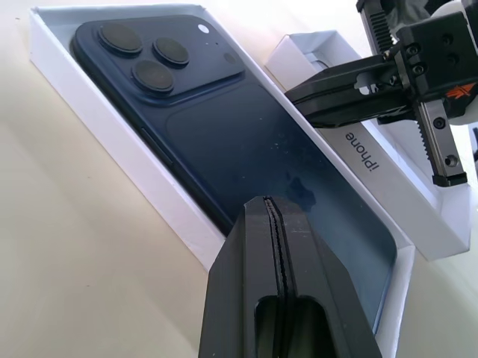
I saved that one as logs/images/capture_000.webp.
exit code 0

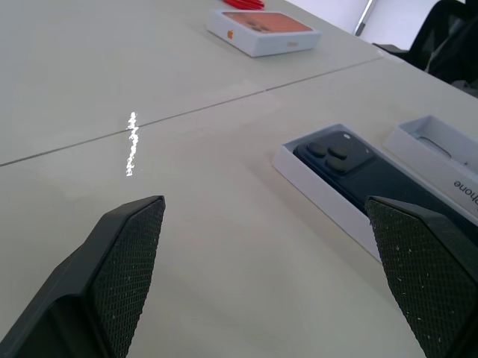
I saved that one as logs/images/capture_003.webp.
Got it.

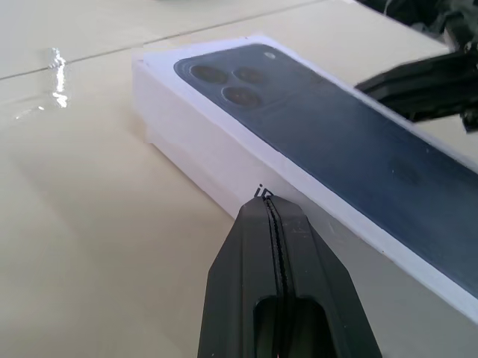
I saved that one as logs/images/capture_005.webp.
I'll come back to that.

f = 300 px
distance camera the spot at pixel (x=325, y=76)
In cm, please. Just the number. 16
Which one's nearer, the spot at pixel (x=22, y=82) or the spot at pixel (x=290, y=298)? spot at pixel (x=290, y=298)
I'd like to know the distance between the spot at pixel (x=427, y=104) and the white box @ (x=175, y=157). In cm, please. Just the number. 13
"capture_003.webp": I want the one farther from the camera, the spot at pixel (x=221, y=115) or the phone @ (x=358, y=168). spot at pixel (x=221, y=115)
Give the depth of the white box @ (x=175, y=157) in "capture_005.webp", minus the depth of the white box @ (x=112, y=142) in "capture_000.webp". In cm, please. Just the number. 4
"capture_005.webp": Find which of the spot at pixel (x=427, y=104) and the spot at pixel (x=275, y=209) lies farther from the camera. spot at pixel (x=427, y=104)
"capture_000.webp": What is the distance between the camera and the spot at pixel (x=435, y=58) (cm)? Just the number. 14
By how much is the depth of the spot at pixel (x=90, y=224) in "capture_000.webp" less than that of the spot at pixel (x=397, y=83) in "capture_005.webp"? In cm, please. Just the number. 5
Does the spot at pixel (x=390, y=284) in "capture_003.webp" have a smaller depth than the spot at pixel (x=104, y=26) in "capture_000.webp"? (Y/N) Y
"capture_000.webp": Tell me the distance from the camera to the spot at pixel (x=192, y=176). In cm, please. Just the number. 11
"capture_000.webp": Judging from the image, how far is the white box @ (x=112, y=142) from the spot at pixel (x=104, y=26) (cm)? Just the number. 5
